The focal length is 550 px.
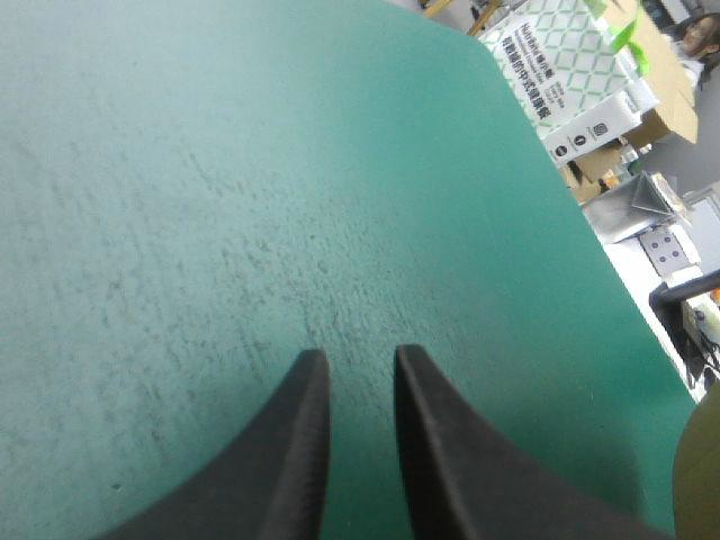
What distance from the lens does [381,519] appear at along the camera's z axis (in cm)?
32.5

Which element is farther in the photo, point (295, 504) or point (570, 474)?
point (570, 474)

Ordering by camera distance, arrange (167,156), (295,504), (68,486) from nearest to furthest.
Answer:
(295,504)
(68,486)
(167,156)

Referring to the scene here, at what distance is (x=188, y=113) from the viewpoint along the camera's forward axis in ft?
1.255

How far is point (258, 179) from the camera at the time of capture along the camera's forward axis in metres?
0.398

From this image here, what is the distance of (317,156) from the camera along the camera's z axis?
459mm

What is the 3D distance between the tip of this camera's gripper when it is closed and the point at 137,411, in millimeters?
185

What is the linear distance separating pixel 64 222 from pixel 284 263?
135 millimetres

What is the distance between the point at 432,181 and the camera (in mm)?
576

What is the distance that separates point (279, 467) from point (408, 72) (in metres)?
0.652

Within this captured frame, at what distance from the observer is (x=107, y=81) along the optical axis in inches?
13.73

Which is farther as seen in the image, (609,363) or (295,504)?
(609,363)

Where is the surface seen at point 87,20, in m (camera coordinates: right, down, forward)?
(-0.172, -0.143, 0.361)

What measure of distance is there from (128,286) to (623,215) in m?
1.427

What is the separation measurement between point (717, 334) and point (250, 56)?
1.414 metres

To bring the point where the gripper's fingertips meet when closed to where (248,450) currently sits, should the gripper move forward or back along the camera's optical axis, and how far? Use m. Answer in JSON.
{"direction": "back", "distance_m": 0.041}

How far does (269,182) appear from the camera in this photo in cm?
40.4

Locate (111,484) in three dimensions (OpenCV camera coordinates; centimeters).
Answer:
(-10.5, 10.4, 24.2)

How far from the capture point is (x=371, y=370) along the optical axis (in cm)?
37.9

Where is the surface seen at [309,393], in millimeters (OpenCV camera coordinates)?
(-8, 26, 96)

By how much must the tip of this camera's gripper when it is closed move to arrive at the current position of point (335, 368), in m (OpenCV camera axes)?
(-0.014, 0.050, 0.238)

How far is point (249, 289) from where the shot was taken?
1.129 feet

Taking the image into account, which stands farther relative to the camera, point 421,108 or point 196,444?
point 421,108

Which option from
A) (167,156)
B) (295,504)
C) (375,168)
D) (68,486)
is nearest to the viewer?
(295,504)

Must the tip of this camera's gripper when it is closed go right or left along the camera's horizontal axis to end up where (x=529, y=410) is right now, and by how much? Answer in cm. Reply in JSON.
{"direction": "right", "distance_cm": 14.8}

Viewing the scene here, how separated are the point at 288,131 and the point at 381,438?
245 millimetres
